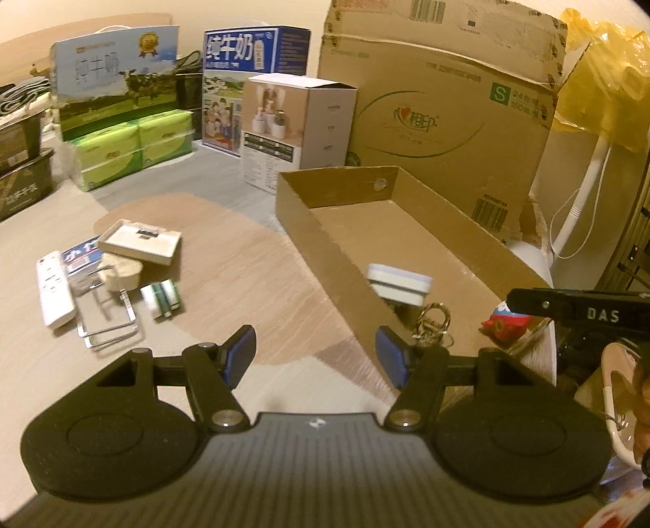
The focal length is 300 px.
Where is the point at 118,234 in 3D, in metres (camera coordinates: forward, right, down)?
(0.302, -0.235, -0.027)

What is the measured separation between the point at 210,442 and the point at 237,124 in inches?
24.20

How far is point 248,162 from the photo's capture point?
48.4 cm

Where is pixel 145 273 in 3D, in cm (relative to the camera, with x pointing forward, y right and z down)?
(30.2, -19.3, 1.8)

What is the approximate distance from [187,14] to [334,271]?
6.130 ft

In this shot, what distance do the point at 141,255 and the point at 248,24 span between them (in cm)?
138.8

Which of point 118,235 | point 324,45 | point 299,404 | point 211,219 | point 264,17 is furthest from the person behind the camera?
point 264,17

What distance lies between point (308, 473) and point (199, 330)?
240mm

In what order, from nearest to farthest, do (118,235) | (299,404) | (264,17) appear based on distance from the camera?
(299,404), (118,235), (264,17)

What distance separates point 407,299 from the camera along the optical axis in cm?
26.5

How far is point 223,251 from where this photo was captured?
1.156 ft

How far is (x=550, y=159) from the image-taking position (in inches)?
29.42

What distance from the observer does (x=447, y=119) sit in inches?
15.40

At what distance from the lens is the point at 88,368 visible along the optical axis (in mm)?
199

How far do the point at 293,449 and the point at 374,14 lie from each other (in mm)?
543

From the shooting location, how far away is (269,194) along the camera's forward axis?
1.578 ft

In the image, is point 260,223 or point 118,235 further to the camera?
point 260,223

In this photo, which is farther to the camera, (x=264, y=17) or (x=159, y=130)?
(x=264, y=17)

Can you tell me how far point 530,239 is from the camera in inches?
19.04

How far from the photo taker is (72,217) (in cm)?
36.5

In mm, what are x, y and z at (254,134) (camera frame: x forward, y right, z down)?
(447, -100, -195)

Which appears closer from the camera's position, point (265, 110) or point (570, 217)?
point (265, 110)

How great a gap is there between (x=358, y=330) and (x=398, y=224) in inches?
9.01
